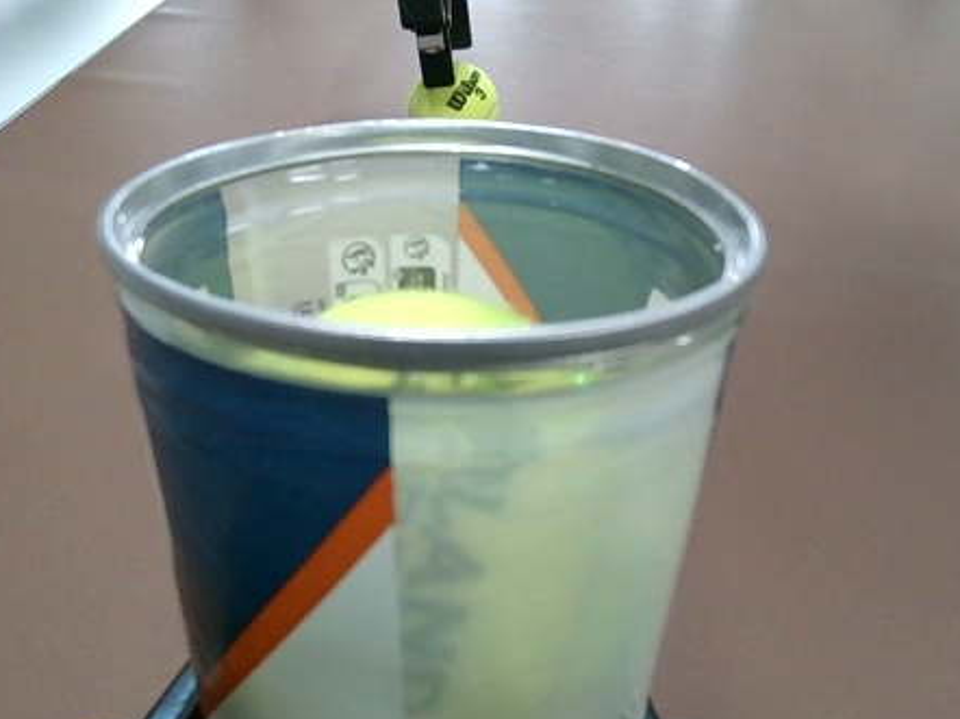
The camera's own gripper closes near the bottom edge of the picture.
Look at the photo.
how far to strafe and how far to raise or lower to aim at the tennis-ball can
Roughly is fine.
0.01 m to the right; 0.06 m up
